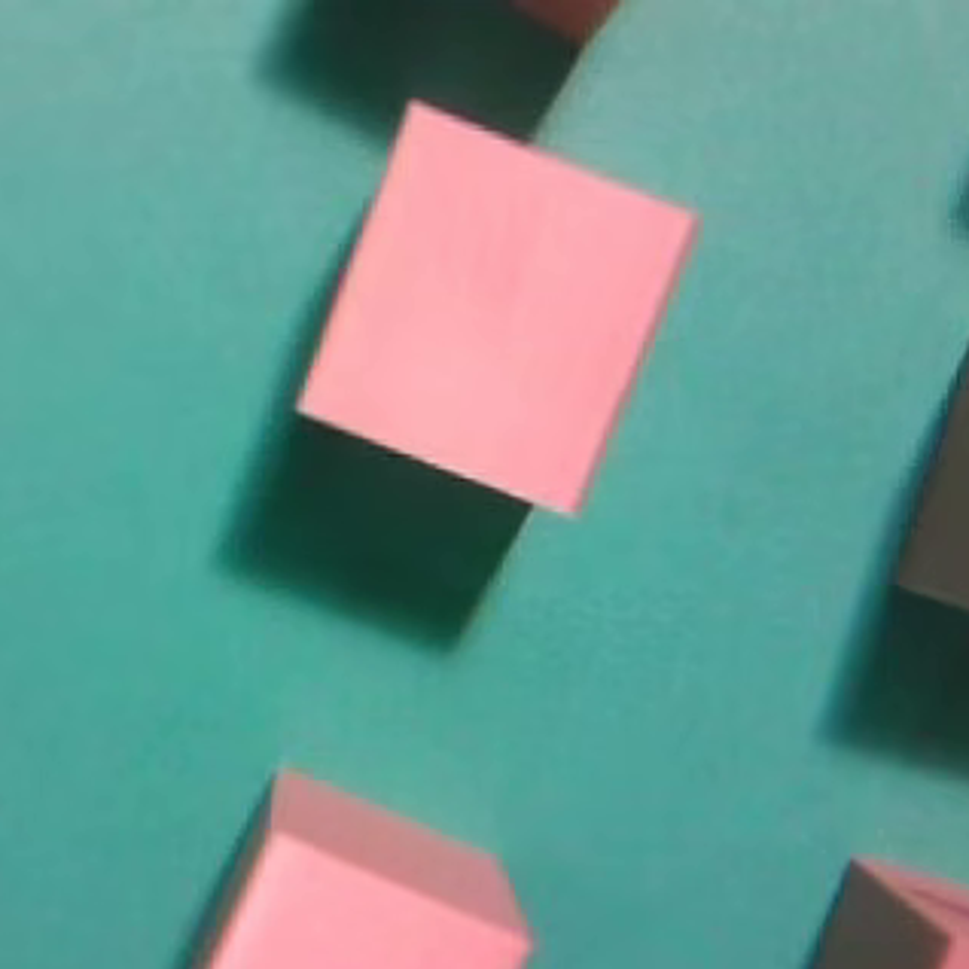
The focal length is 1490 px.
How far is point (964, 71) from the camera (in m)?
0.164
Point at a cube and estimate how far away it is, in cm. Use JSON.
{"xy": [507, 281], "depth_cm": 13.7}
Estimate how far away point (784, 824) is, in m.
0.180
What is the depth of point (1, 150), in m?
0.166
